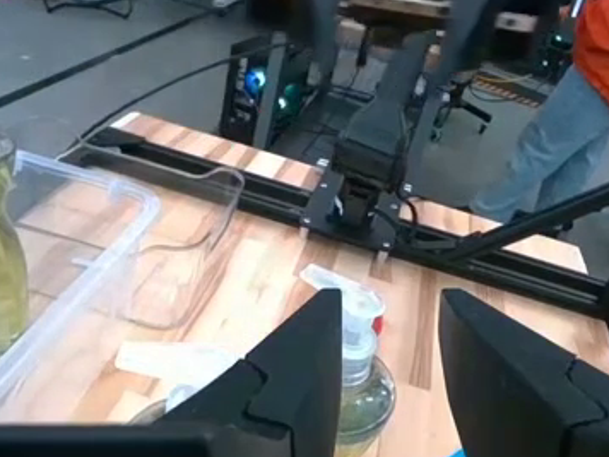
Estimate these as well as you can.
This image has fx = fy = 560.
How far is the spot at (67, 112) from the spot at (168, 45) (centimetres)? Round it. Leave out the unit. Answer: 134
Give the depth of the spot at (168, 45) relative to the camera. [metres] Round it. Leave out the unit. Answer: 3.96
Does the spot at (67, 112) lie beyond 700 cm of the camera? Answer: No.
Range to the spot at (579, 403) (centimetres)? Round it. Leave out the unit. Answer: 6
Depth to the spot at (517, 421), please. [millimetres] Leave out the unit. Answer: 69
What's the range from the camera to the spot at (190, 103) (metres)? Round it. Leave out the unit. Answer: 3.19
